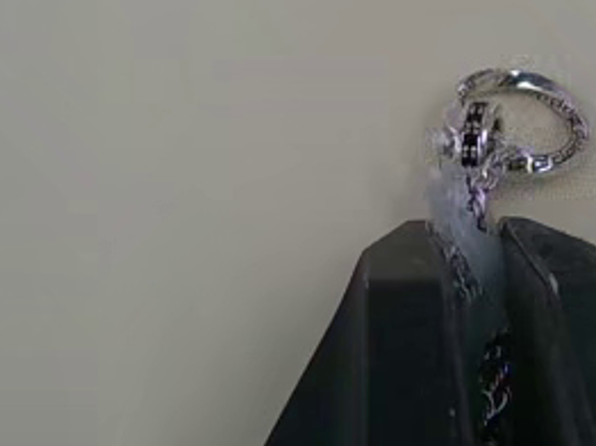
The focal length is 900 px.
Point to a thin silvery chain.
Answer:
(497,442)

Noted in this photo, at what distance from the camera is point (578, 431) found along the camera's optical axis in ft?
0.21

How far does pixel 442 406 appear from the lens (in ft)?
0.21

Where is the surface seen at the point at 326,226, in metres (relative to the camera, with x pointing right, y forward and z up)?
(0.004, 0.110, 0.000)

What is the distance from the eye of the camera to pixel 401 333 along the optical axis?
0.233ft

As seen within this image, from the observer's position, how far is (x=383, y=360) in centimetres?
6.9

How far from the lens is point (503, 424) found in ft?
0.26

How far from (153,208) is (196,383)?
0.02 meters

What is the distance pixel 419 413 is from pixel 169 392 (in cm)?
4.3

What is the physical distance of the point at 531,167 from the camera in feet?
0.36

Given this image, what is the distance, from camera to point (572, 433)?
6.4cm

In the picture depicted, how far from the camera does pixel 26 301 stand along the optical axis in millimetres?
109

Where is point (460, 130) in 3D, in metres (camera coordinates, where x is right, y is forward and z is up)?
(0.020, 0.111, 0.012)

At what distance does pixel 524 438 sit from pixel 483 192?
0.04m
